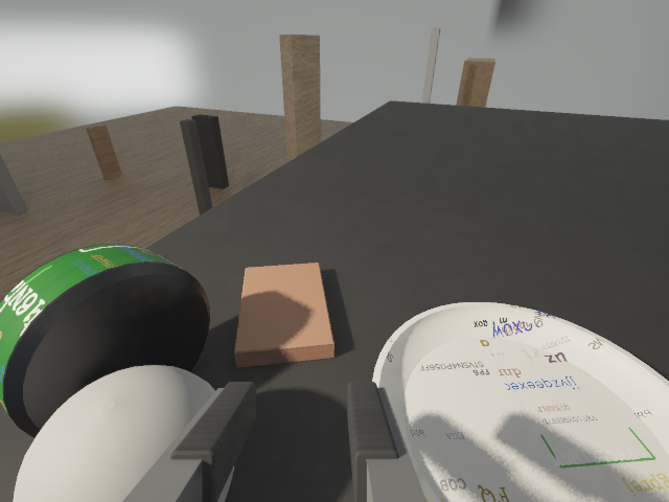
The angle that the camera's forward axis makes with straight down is 58 degrees.
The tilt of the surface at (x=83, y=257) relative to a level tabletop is 2 degrees.
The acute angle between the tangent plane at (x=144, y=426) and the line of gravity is 67 degrees.
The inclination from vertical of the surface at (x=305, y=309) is 90 degrees.
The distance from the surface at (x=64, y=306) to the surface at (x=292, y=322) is 11.6 cm.
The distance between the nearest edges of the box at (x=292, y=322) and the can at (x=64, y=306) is 1.6 cm.
